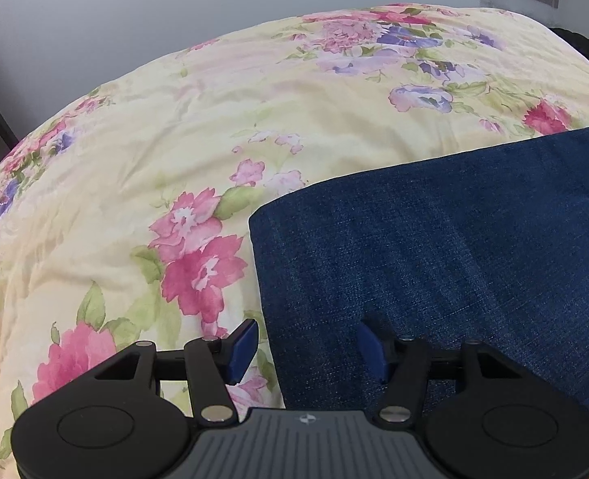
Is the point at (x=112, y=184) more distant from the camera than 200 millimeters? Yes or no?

yes

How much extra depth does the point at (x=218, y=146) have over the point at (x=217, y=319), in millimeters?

105 millimeters

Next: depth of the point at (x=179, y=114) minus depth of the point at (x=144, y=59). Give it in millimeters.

-935 millimeters

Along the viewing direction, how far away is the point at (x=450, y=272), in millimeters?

170 millimeters

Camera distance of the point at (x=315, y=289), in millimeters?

171 millimeters

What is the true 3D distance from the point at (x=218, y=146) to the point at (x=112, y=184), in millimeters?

133 millimeters

